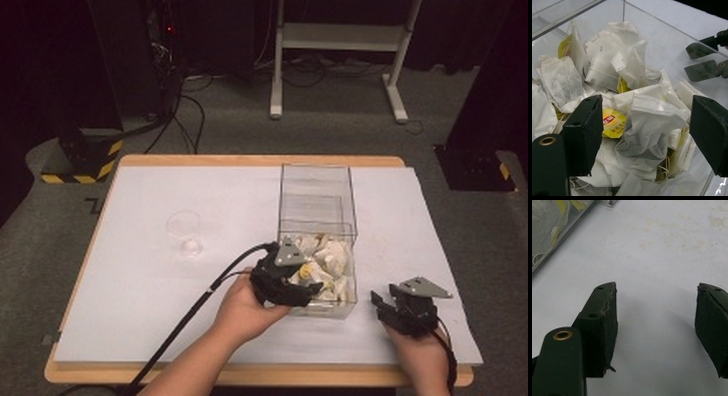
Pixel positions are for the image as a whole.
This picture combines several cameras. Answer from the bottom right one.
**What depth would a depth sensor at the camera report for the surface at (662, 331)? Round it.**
11 centimeters

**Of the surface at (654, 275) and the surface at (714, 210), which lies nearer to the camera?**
the surface at (654, 275)

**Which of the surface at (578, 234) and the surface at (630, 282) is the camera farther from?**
the surface at (578, 234)

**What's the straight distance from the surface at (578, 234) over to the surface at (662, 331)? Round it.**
9 centimeters

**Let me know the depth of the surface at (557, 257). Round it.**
14 centimeters

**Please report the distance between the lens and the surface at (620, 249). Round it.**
14 centimeters

